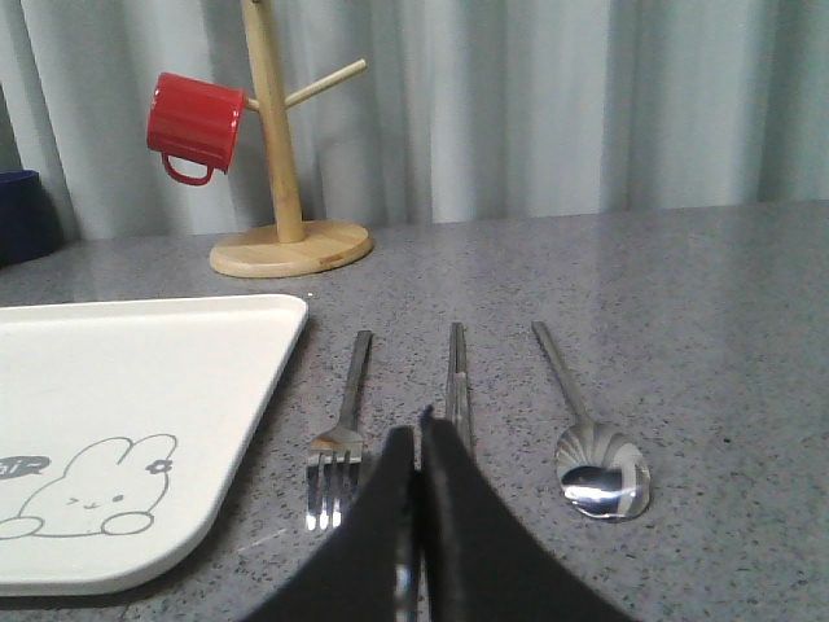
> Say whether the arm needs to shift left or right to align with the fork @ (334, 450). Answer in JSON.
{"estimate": "left"}
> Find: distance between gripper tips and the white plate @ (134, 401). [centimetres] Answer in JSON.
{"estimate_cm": 28.5}
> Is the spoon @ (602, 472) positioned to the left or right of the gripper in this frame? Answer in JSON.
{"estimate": "right"}
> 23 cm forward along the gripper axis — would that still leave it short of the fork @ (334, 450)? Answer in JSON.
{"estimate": false}
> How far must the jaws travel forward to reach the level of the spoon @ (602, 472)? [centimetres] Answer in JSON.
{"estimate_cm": 12.1}
